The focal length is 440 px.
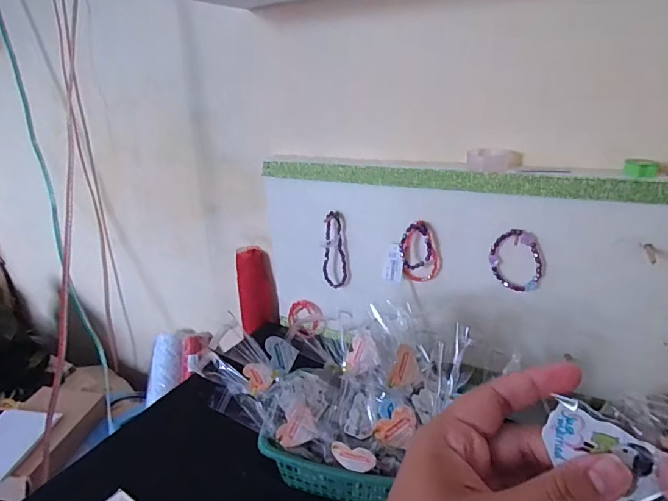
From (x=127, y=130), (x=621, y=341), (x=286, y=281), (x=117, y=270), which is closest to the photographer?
(x=621, y=341)

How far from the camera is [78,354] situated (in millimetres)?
1088

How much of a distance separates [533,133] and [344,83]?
1.402ft

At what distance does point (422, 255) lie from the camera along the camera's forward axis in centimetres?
61.3

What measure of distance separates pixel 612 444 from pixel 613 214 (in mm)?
385

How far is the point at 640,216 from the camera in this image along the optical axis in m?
0.485

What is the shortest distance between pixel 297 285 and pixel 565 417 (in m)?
0.589

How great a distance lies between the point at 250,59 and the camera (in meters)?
0.756

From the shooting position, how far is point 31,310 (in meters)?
1.347

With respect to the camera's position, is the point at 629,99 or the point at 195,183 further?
the point at 195,183

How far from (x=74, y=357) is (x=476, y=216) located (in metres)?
1.024

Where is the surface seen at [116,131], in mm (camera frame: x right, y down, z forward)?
(-456, -250, 915)

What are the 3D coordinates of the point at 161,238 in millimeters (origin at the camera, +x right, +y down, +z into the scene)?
(-386, -28, 978)

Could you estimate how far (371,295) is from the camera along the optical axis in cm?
67.5

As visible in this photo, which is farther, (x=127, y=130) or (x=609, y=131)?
(x=127, y=130)

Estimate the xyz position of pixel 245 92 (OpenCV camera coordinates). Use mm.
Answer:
(-157, -280, 772)

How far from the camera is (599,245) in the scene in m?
0.516

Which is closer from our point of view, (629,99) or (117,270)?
(629,99)

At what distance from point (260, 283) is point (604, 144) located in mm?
581

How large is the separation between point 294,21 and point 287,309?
20.35 inches

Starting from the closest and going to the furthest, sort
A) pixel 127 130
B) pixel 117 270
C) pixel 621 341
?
pixel 621 341 < pixel 127 130 < pixel 117 270

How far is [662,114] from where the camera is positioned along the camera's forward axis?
49.1 centimetres

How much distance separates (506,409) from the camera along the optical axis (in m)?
0.228
